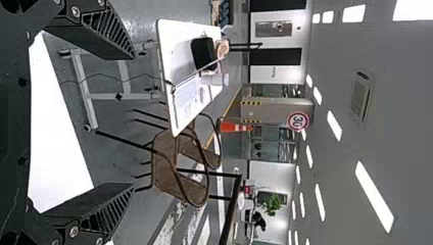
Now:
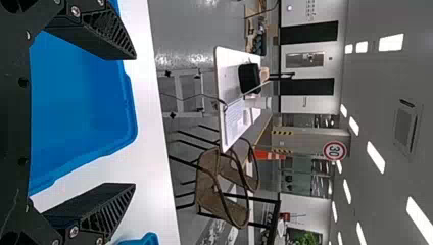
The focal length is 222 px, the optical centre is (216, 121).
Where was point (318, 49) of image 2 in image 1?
[287, 18]
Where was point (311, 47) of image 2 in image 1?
[281, 15]
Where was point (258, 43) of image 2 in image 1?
[225, 10]
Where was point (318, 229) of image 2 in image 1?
[283, 190]
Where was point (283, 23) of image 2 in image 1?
out of view
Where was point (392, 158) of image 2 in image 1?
[347, 127]
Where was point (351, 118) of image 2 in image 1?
[315, 88]
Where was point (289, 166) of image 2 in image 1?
[259, 135]
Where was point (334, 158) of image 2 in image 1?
[297, 128]
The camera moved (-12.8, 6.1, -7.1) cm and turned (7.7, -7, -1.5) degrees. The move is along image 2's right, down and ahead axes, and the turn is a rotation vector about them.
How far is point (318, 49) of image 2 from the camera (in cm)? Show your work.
Match in image 1: (287, 18)
Lens distortion: small
Without the rotation = (287, 18) rotated by (-7.7, 7, 1.5) degrees = (316, 51)
Disparity in x = 316 − 318 = -2 px, too small to triangulate
Estimated depth ≈ 855.1 cm
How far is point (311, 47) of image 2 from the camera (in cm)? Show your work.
Match in image 1: (281, 15)
Lens distortion: small
Without the rotation = (281, 15) rotated by (-7.7, 7, 1.5) degrees = (310, 48)
Disparity in x = 310 − 311 = -1 px, too small to triangulate
Estimated depth ≈ 860.6 cm
